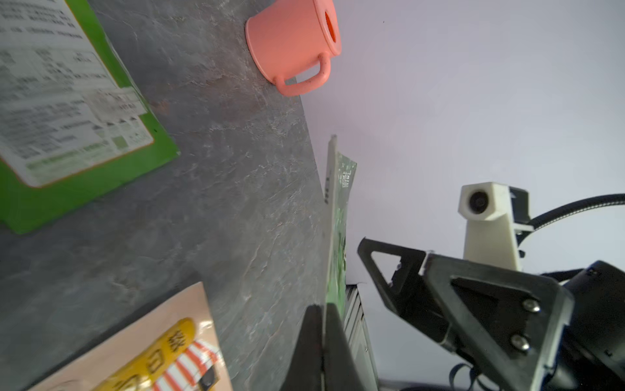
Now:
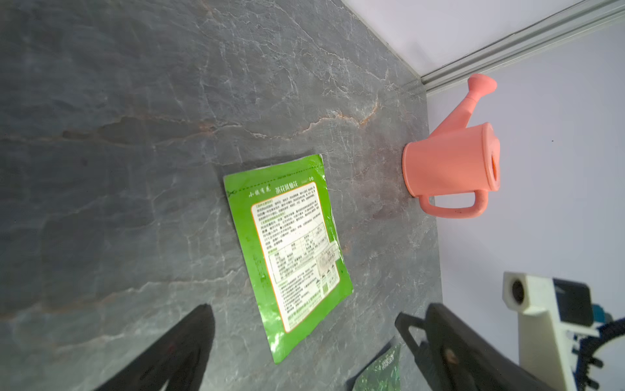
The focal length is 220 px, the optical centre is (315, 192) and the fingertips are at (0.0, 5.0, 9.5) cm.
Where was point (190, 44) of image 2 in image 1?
out of view
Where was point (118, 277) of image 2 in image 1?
out of view
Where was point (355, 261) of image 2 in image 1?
[183, 127]
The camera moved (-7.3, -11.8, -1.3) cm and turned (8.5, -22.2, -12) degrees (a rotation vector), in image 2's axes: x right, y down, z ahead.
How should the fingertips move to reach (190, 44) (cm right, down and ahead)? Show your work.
Same point in image 1: out of view, so can't triangulate
Estimated depth ≈ 15.6 cm
Right of the camera ≈ -8.9 cm
Down from the camera ≈ -9.9 cm
From the fingertips = (right, down, depth) - fingertips = (-8.9, -9.9, 15.6) - (0.0, 5.0, 9.5) = (-8.9, -14.9, 6.1) cm
Would the fingertips close on that exact spot? no
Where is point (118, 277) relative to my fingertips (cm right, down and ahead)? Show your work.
Same point in image 1: out of view, so can't triangulate
Estimated depth ≈ 12.0 cm
Right of the camera ≈ -10.8 cm
Down from the camera ≈ 4.4 cm
From the fingertips = (right, down, depth) - fingertips = (-10.8, 4.4, 12.0) - (0.0, 5.0, 9.5) = (-10.8, -0.6, 2.5) cm
Would the fingertips close on that exact spot? no
